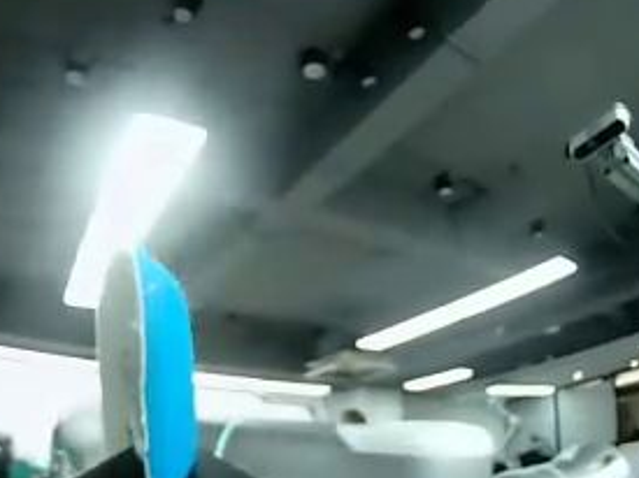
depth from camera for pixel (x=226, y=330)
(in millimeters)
about 4813 mm
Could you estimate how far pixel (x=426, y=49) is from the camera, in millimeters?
about 1846 mm
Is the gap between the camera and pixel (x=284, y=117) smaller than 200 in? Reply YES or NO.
YES
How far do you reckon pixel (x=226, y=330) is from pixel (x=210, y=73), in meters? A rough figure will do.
about 3.14 m
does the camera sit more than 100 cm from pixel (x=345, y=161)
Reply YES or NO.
YES
